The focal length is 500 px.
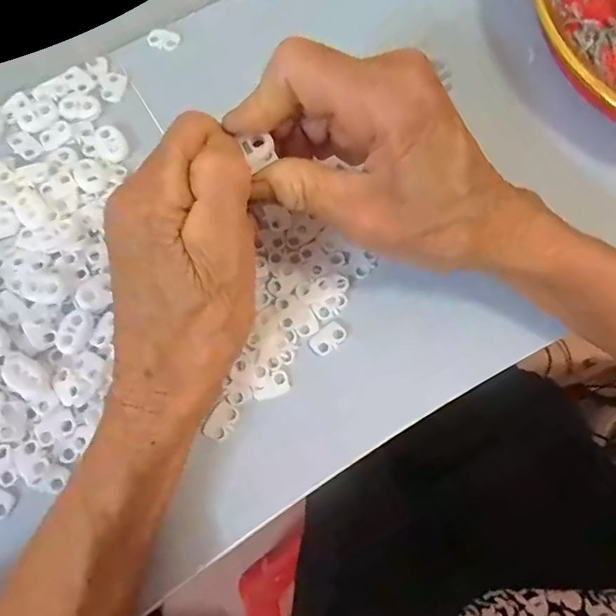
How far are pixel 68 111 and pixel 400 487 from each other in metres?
0.36

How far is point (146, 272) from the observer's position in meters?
0.18

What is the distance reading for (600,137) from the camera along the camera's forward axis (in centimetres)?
27.7

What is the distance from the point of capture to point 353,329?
252 millimetres

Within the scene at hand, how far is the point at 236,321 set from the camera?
0.607 feet

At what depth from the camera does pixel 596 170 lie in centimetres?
27.6

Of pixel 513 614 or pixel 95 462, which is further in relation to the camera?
pixel 513 614

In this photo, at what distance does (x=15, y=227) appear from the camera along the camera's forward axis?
0.25 metres

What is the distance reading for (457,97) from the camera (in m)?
0.29

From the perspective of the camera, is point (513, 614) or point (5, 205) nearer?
point (5, 205)

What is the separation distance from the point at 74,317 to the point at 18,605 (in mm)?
121

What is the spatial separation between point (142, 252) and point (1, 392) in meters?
0.12

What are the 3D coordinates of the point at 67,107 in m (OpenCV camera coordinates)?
(-0.133, -0.111, 0.276)

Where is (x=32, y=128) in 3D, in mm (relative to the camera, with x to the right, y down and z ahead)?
(-151, -98, 274)

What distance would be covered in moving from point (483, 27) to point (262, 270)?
0.20 meters

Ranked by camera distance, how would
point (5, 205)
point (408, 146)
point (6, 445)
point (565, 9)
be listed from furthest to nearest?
point (565, 9) → point (5, 205) → point (6, 445) → point (408, 146)

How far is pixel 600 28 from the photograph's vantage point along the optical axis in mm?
289

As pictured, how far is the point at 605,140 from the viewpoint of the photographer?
277 mm

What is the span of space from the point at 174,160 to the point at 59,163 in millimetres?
120

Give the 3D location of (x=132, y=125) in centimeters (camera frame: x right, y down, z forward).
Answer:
(-9.9, -10.3, 28.2)

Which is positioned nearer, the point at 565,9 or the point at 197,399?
the point at 197,399

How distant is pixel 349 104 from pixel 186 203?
68mm

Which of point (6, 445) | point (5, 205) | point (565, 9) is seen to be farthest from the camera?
point (565, 9)
